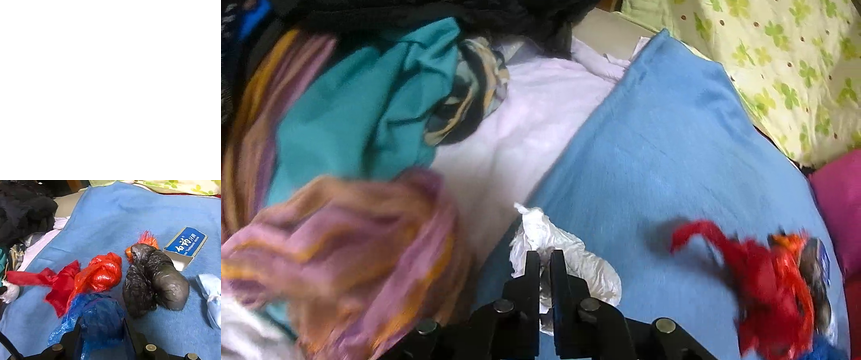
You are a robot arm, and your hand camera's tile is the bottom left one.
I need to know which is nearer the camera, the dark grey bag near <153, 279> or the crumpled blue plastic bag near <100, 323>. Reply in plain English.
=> Between the dark grey bag near <153, 279> and the crumpled blue plastic bag near <100, 323>, the lens is nearest to the crumpled blue plastic bag.
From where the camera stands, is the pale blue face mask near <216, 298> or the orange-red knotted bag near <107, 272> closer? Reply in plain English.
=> Out of the pale blue face mask near <216, 298> and the orange-red knotted bag near <107, 272>, closest to the camera is the pale blue face mask.
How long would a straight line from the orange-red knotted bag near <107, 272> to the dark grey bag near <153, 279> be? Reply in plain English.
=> The Euclidean distance from the orange-red knotted bag near <107, 272> to the dark grey bag near <153, 279> measures 80mm.
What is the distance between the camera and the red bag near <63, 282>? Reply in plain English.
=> Seen from the camera, the red bag near <63, 282> lies at a depth of 211mm.
